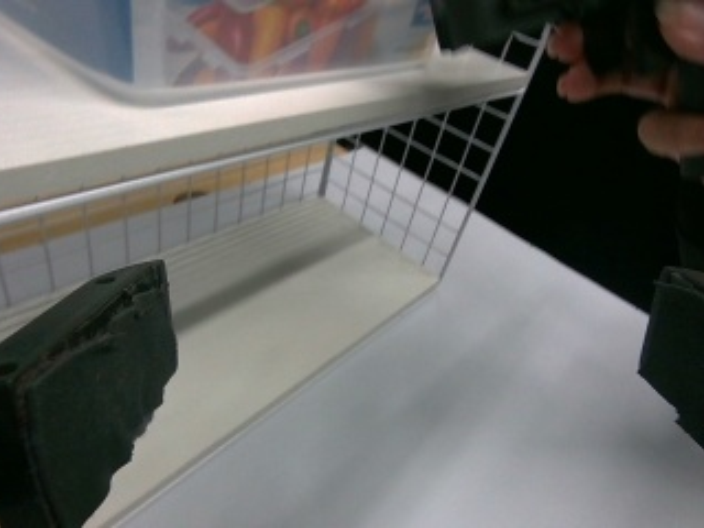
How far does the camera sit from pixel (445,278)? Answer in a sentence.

The distance from the camera to pixel (445,278) is 459 millimeters.

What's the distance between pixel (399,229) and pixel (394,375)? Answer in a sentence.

Pixel (394,375) lies at a distance from pixel (399,229) of about 192 millimeters.

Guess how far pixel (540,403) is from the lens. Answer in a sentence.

Pixel (540,403) sits 360 millimeters from the camera.

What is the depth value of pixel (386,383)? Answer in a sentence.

Along the camera's viewing axis, pixel (386,383) is 343 millimeters out.

